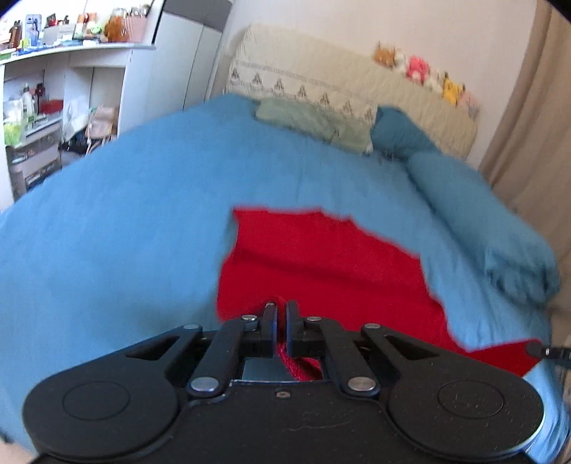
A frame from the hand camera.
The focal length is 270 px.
(1) How far is the blue bedsheet seen at <125, 232> from me, looking through this camera? Write numbers in words.
Solution: thirty-eight centimetres
(2) How far is pixel <427, 171> from me, looking through this camera? Write numbers in words.
Solution: one hundred three centimetres
(3) How far is pixel <444, 445> from me, looking through this camera? Write numbers in words.
Solution: four centimetres
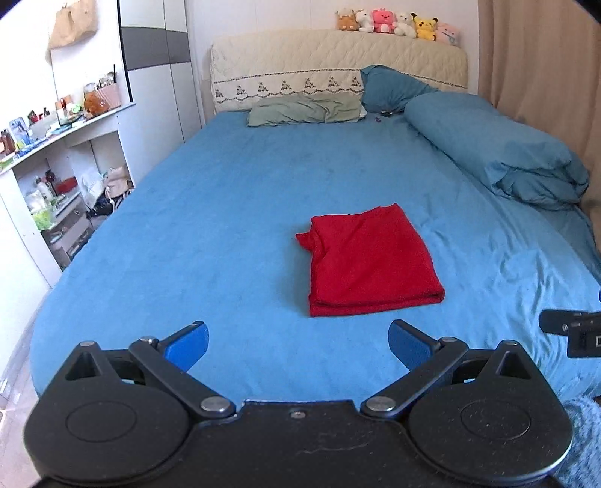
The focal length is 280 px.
(4) How far is the blue bed seen at <225, 210> from me, looking through this camera? Write numbers in words.
Solution: sixty-nine centimetres
(5) How far is pixel <248, 351> from me, looking through this camera? Write numbers in words.
Solution: thirty-seven centimetres
(6) How far is pixel <215, 348> from me, looking through this camera? Write numbers in words.
Solution: thirty-eight centimetres
